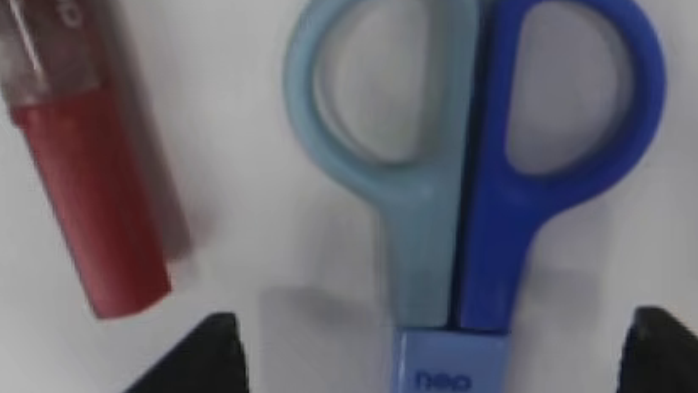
How far do the arm's fingertips sit from the blue scissors? Roughly is fine.
2 cm
